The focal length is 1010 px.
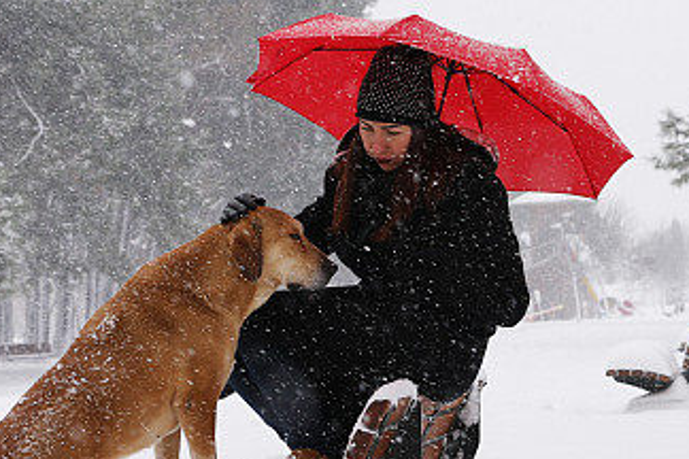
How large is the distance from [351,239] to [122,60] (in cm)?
2784

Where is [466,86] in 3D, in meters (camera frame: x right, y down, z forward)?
(0.52, -0.61, 4.27)

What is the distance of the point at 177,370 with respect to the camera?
10.7 ft

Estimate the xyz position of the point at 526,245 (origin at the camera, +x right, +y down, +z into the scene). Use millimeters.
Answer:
(12487, 1079, 68694)

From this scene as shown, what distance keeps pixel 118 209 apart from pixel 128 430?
32522 millimetres

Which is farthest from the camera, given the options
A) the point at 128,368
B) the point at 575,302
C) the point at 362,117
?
the point at 575,302

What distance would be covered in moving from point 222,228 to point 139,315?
0.47m

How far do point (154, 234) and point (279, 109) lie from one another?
307 inches

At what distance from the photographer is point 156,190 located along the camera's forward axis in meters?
31.6

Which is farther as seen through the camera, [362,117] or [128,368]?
[362,117]

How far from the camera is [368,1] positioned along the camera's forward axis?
40.1 meters

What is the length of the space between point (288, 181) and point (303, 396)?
3632 cm

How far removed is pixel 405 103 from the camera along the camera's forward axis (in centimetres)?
369

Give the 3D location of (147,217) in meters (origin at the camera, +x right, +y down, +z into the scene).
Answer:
(-6.18, -0.39, 32.55)

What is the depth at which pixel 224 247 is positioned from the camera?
3.48m

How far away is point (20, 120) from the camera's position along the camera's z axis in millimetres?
31124

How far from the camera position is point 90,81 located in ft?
96.1

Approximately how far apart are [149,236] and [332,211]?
32800 millimetres

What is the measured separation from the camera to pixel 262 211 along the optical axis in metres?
3.64

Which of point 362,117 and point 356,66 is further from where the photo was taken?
point 356,66

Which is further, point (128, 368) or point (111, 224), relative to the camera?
point (111, 224)

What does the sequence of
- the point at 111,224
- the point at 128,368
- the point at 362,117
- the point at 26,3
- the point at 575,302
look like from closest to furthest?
the point at 128,368 → the point at 362,117 → the point at 26,3 → the point at 111,224 → the point at 575,302

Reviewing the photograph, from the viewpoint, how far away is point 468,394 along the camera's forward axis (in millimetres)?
3736
